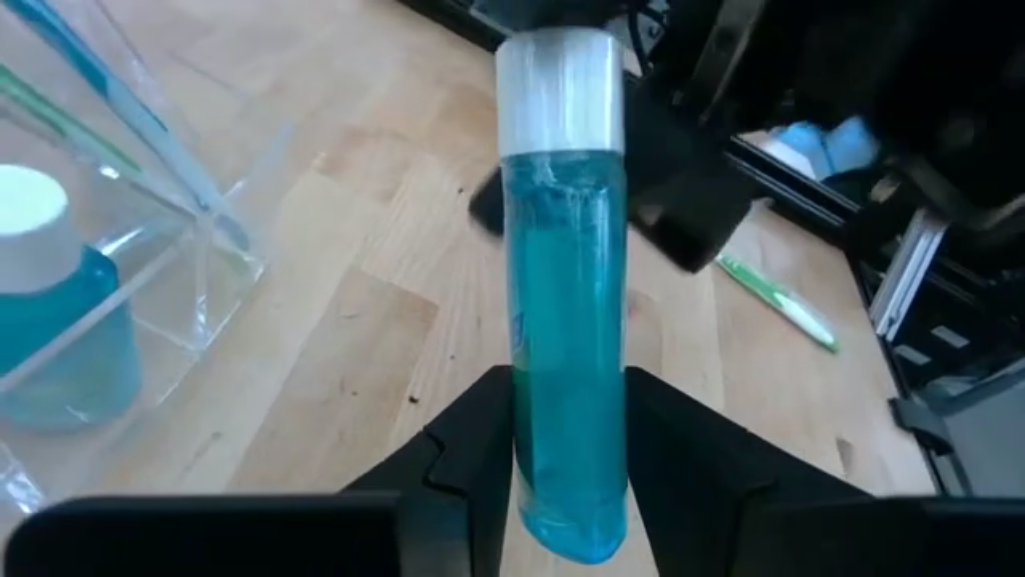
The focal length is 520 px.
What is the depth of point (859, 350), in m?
0.425
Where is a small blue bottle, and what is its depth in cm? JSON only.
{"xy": [47, 305], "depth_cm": 11.5}
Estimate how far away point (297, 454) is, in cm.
19.6
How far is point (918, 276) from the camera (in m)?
0.458
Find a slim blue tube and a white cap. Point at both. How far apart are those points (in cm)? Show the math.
Slim blue tube: pixel (559, 274), depth ≈ 8.2 cm
White cap: pixel (558, 88), depth ≈ 7.8 cm
Gap across the image ≈ 2.8 cm
Depth gap = 8.2 − 7.8 = 0.4 cm
Total distance = √(gap across the image² + depth gap²) = √(2.8² + 0.4²) = 2.8 cm
